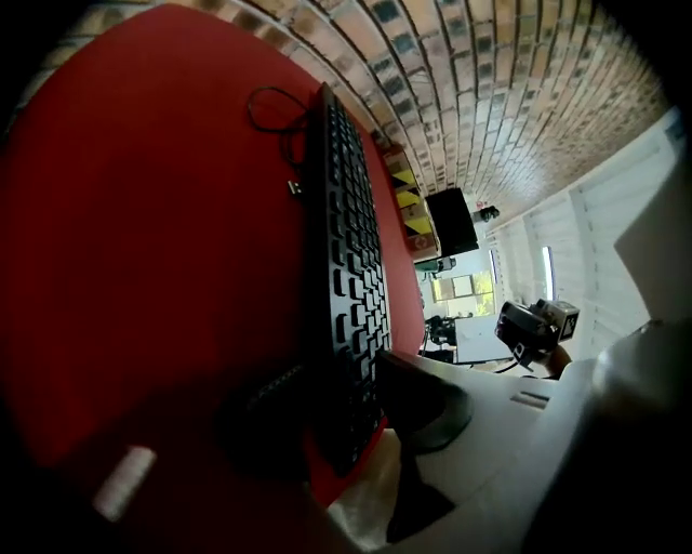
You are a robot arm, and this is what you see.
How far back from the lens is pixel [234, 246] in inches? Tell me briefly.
The camera is separated from pixel [234, 246] by 2.8 inches.

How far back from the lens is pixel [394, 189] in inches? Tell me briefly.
The camera is separated from pixel [394, 189] by 18.0 inches.

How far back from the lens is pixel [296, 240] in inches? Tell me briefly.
The camera is separated from pixel [296, 240] by 4.0 inches.

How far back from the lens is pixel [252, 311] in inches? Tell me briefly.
The camera is separated from pixel [252, 311] by 2.9 inches.

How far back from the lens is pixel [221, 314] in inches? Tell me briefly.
The camera is separated from pixel [221, 314] by 2.4 inches.

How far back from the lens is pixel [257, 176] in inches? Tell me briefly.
The camera is separated from pixel [257, 176] by 3.5 inches.

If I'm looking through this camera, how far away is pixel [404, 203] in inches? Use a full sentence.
As far as I can tell, pixel [404, 203] is 18.3 inches from the camera.

